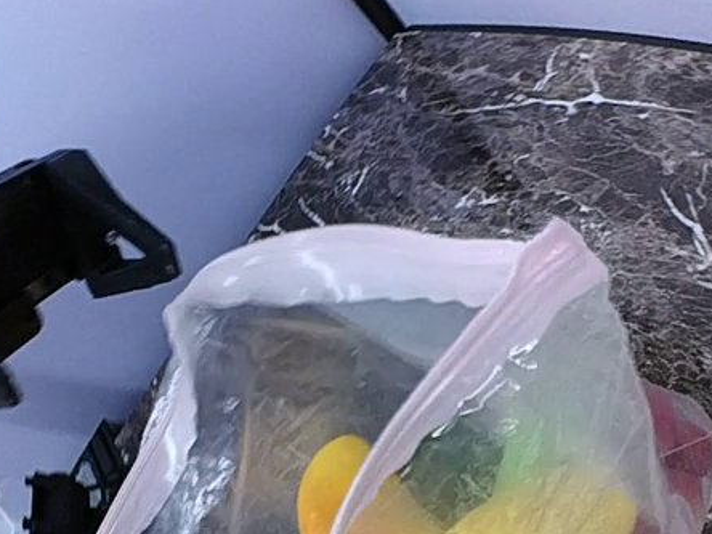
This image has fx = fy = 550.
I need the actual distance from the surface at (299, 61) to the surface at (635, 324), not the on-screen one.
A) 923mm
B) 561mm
B)
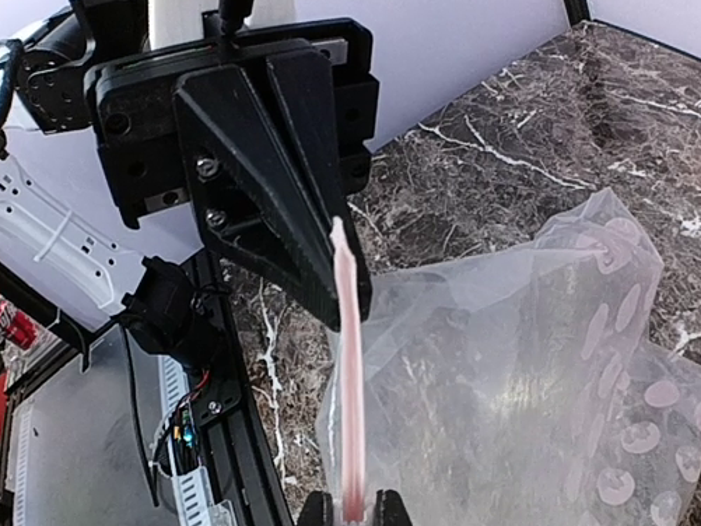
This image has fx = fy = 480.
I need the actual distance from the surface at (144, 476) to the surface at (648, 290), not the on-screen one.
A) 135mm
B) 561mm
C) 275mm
B)
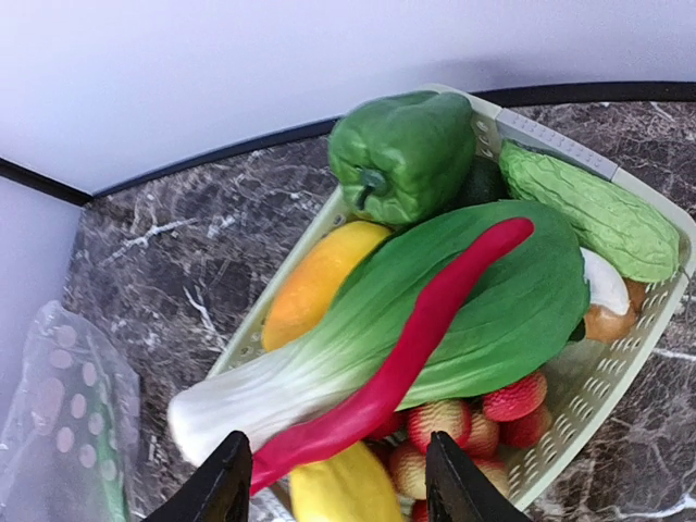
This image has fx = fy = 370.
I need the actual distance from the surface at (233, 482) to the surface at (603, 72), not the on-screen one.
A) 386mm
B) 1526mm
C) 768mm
A)
